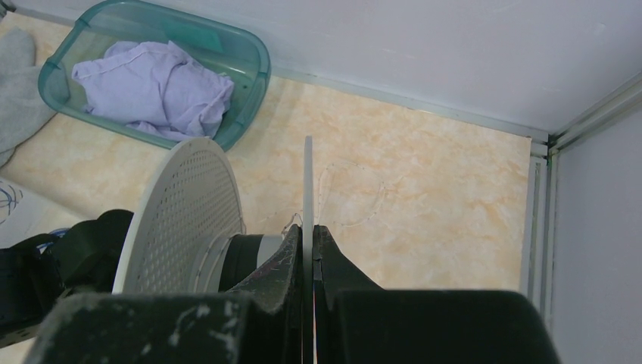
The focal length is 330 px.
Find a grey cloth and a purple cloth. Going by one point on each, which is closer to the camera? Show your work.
Grey cloth: pixel (25, 113), depth ≈ 59.9 cm
Purple cloth: pixel (152, 90), depth ≈ 53.0 cm
Depths: 53.0 < 59.9
Answer: purple cloth
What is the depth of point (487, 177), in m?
0.580
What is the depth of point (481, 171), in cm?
58.3
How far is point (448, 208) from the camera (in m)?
0.560
